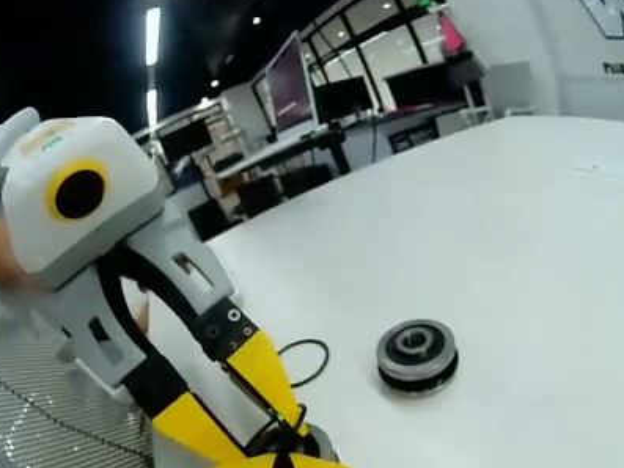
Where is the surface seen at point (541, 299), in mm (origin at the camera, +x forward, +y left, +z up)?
(170, -145, -34)

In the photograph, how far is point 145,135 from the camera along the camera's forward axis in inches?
145.95

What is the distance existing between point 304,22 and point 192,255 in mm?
3838

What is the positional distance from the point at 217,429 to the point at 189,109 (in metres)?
4.456

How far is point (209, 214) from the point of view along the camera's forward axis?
2928 millimetres

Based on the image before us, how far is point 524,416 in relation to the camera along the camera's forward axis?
10.9cm

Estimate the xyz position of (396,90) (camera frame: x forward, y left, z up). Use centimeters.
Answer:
(249.0, -69.9, 119.1)

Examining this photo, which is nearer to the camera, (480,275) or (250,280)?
(480,275)

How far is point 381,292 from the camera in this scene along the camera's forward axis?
244mm

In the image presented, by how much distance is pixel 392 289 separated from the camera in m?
0.241

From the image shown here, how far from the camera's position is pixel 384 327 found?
20.4cm

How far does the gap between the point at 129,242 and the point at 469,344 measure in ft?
0.613

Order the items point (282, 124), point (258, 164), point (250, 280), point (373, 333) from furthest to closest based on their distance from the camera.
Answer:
1. point (282, 124)
2. point (258, 164)
3. point (250, 280)
4. point (373, 333)

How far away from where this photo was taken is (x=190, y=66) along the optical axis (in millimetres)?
3229

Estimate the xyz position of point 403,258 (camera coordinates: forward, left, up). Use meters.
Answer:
(0.279, -0.079, -0.019)

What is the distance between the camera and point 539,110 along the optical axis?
1.447 metres

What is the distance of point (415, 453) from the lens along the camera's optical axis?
0.115 metres

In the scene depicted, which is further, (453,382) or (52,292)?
(453,382)

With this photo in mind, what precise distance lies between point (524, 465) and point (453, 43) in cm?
221.0

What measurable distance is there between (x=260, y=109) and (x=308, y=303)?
434.4cm

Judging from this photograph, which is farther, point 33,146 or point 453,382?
point 453,382

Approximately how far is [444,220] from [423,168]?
0.239 m

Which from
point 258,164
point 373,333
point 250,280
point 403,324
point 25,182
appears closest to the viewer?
point 25,182
